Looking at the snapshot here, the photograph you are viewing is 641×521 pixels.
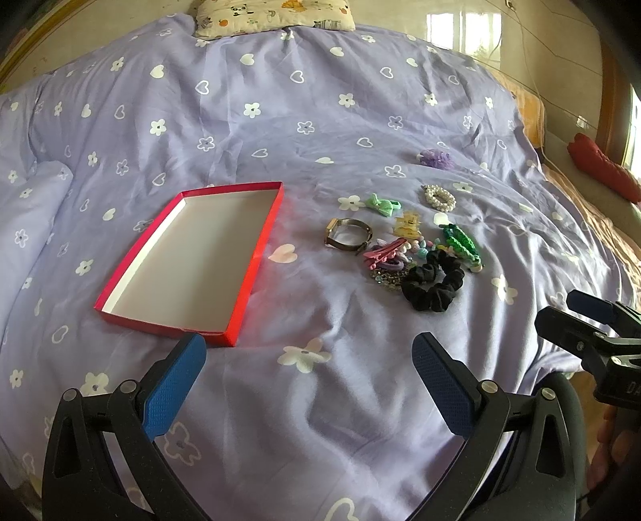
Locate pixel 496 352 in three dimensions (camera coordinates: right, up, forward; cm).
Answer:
(18.1, -8.5, 17.7)

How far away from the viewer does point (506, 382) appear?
155 mm

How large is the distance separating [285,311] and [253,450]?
0.458ft

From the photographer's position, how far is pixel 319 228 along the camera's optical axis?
1.118ft

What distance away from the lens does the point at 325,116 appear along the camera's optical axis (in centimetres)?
54.9

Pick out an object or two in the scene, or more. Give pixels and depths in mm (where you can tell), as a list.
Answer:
- metal watch [348, 235]: 325 mm
- shallow red box [192, 261]: 318 mm
- mint bow tie [382, 205]
- black scrunchie [433, 285]: 224 mm
- pearl bracelet [440, 197]
- green braided bracelet [460, 245]

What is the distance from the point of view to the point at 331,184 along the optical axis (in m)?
0.42

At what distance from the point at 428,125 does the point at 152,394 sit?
755 millimetres

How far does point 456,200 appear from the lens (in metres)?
0.37

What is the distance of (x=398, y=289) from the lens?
0.25 metres

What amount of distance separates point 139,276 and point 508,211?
64.0cm

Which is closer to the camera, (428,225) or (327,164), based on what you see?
(428,225)

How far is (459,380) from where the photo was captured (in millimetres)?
68

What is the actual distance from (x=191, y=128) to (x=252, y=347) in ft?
1.77

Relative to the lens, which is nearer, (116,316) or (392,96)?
(116,316)

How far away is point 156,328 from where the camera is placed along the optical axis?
8.45 inches

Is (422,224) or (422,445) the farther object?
(422,224)

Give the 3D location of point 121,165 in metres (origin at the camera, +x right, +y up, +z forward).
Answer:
(-0.476, 0.251, 0.460)
